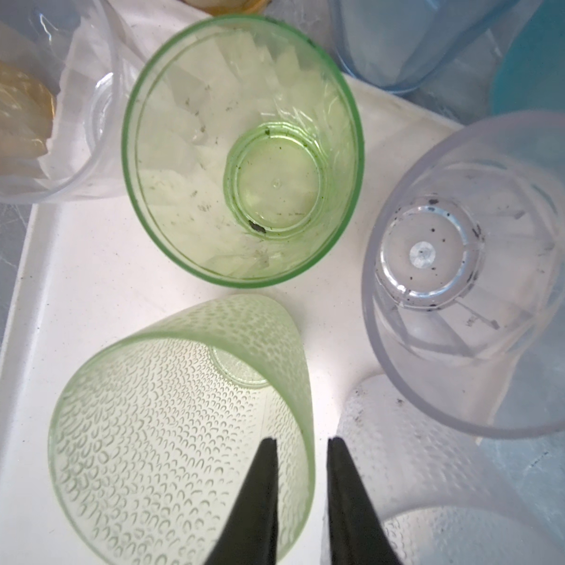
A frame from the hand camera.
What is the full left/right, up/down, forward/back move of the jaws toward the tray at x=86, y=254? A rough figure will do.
left 126 millimeters, up 14 millimeters, forward 108 millimeters
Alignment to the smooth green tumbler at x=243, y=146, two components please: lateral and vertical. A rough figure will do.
left 31 millimeters, up 68 millimeters
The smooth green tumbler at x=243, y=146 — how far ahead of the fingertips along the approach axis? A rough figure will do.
113 millimeters
